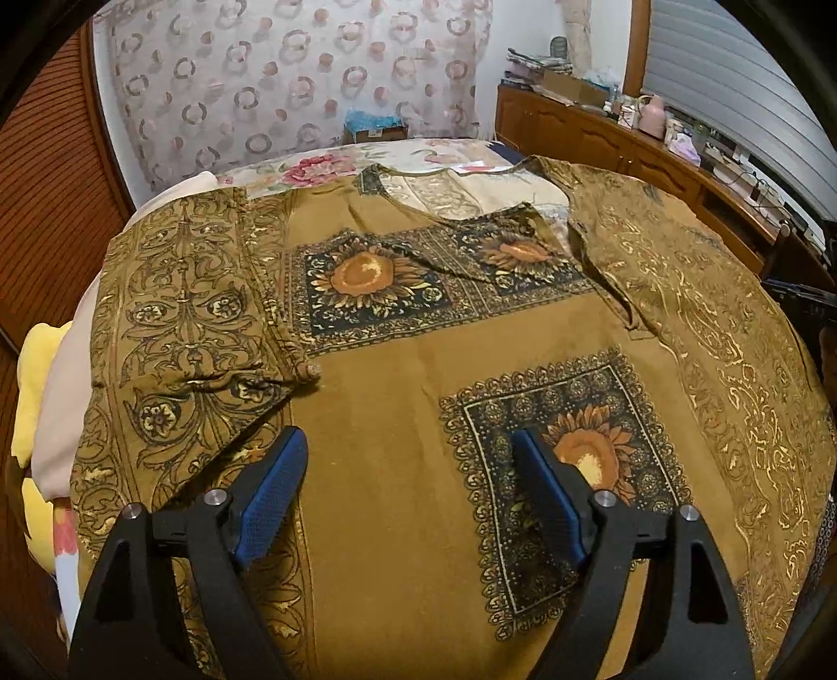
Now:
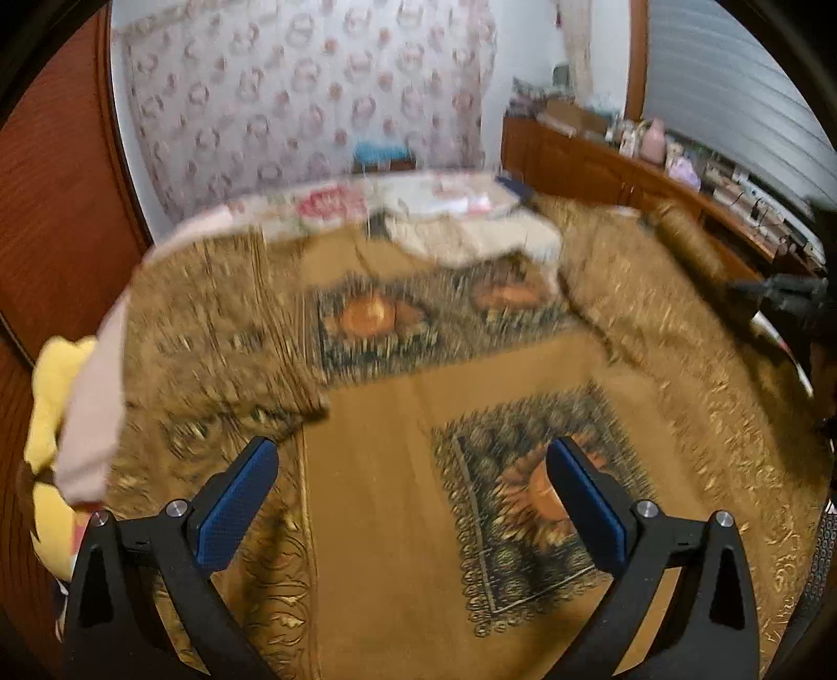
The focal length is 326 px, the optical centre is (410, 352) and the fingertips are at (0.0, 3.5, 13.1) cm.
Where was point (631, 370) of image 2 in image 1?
[651, 337]
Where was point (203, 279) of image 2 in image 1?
[180, 240]
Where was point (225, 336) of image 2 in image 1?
[202, 301]
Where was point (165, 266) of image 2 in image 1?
[140, 230]
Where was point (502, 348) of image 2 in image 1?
[515, 306]
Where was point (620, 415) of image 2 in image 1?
[644, 386]
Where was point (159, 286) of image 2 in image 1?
[133, 251]
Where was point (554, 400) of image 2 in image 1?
[573, 368]
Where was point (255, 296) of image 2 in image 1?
[237, 256]
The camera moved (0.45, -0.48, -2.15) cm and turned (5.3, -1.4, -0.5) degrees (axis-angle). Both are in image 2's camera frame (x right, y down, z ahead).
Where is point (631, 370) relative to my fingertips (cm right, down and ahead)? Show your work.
Same point in image 1: (651, 337)
Lens distortion: too large to triangulate
Estimated depth: about 16.0 cm
Right of the camera: about 13.1 cm
Down from the camera: about 1.0 cm
From the fingertips = (right, down, depth) - fingertips = (13.1, 1.0, 16.0) - (0.0, 3.5, 13.1) = (13.1, -2.5, 2.9) cm
Would closing now pinch that exact spot? no
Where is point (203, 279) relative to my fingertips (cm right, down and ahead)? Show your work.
Same point in image 1: (180, 240)
Lens distortion: too large to triangulate
Estimated depth: about 18.6 cm
Right of the camera: about -14.2 cm
Down from the camera: about -5.1 cm
From the fingertips = (right, down, depth) - fingertips = (-14.2, -5.1, 18.6) - (0.0, 3.5, 13.1) = (-14.2, -8.6, 5.5) cm
Would closing now pinch that exact spot? no
